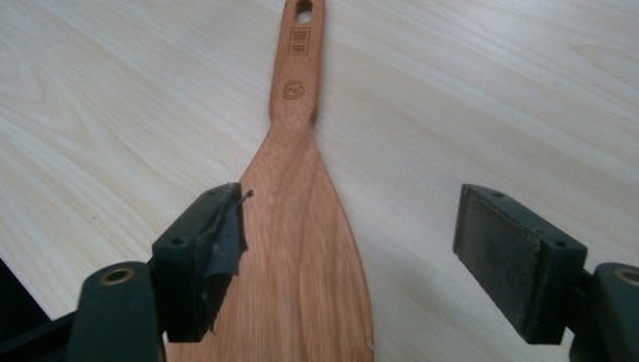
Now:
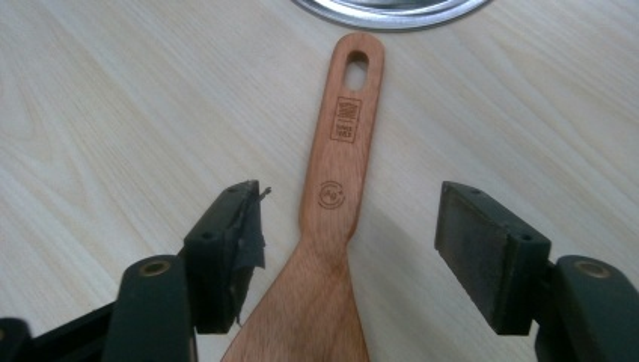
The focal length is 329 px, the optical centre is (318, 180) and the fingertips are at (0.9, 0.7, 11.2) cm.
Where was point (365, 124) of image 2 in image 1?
[315, 41]
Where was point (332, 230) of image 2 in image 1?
[297, 113]
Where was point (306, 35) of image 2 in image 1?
[264, 2]
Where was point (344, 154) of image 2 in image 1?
[301, 62]
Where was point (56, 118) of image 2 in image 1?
[63, 84]
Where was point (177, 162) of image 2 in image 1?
[166, 98]
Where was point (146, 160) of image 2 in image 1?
[140, 101]
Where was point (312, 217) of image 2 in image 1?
[279, 107]
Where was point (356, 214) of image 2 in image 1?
[315, 99]
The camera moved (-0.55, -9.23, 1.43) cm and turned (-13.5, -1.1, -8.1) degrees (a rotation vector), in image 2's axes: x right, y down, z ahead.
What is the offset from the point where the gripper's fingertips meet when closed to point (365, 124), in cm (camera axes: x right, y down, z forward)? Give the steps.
Match in image 1: (315, 41)
Lens distortion: small
Without the rotation = (315, 41) rotated by (13.5, 1.1, 8.1) degrees = (350, -61)
Disparity in y = -61 − 124 = -185 px
Pixels from centre = -61 − 180 = -241 px
Depth = (focal length × move down − pixels from centre × move ahead) ÷ disparity = (329 × (-9.23) − (-241) × 1.43) ÷ (-185) = (-3036.67 − (-344.63)) ÷ (-185) = -2692.04 ÷ (-185) = 14.6 cm
Right of the camera = (x − centre x) × depth ÷ focal length = (365 − 318) × 14.6 ÷ 329 = 2.1 cm
Down from the camera = (y − centre y) × depth ÷ focal length = (124 − 180) × 14.6 ÷ 329 = -2.5 cm
From the fingertips = (right, down, depth) − fingertips = (2.1, -2.5, 14.6) − (0.9, 0.7, 11.2) = (1.2, -3.2, 3.4) cm
Would closing now pinch that exact spot? no
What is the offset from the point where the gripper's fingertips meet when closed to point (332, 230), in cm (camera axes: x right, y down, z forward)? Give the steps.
Match in image 1: (297, 113)
Lens distortion: small
Without the rotation = (297, 113) rotated by (13.5, 1.1, 8.1) degrees = (318, 25)
Disparity in y = 25 − 230 = -205 px
Pixels from centre = 25 − 180 = -155 px
Depth = (focal length × move down − pixels from centre × move ahead) ÷ disparity = (329 × (-9.23) − (-155) × 1.43) ÷ (-205) = (-3036.67 − (-221.65)) ÷ (-205) = -2815.02 ÷ (-205) = 13.7 cm
Right of the camera = (x − centre x) × depth ÷ focal length = (332 − 318) × 13.7 ÷ 329 = 0.6 cm
Down from the camera = (y − centre y) × depth ÷ focal length = (230 − 180) × 13.7 ÷ 329 = 2.1 cm
From the fingertips = (right, down, depth) − fingertips = (0.6, 2.1, 13.7) − (0.9, 0.7, 11.2) = (-0.3, 1.4, 2.5) cm
Would closing now pinch that exact spot? no
